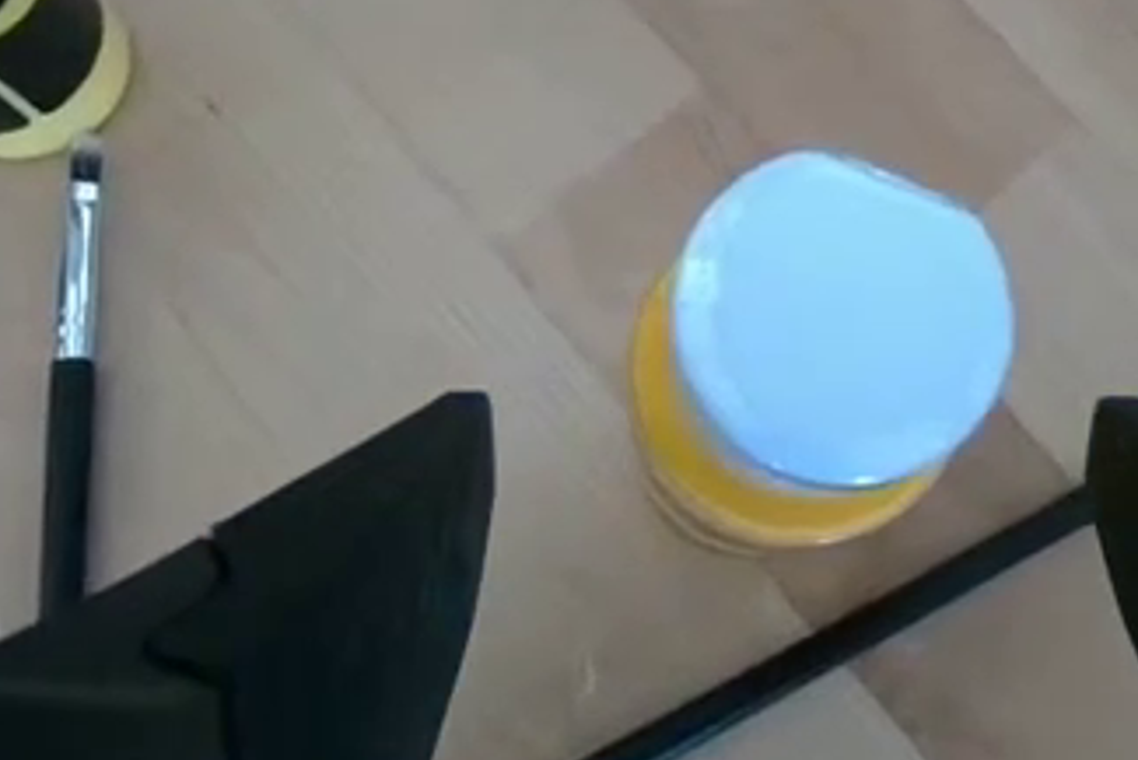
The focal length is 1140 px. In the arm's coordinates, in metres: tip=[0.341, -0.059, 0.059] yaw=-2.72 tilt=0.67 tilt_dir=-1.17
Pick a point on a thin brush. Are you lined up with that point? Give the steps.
Thin brush: at (740, 702)
Spot straight below the gripper: (809, 441)
Error right in the image: about -0.003 m
Error up in the image: about -0.029 m
Image right, in the arm's axes = (cos(yaw), sin(yaw)) = (cos(-2.72), sin(-2.72)) = (-0.912, -0.409)
Image up, in the arm's axes = (-sin(yaw), cos(yaw)) = (0.409, -0.912)
Move = error right * image right + error up * image up = -0.003 * (-0.912, -0.409) + (-0.029) * (0.409, -0.912) = (-0.009, 0.028) m
Target = tip + move = (0.341, -0.059) + (-0.009, 0.028) = (0.332, -0.031) m
Distance to move = sqrt((-0.009)^2 + 0.028^2) = 0.029 m
Lined up (within 0.02 m)? 0.029 >= 0.02, so no
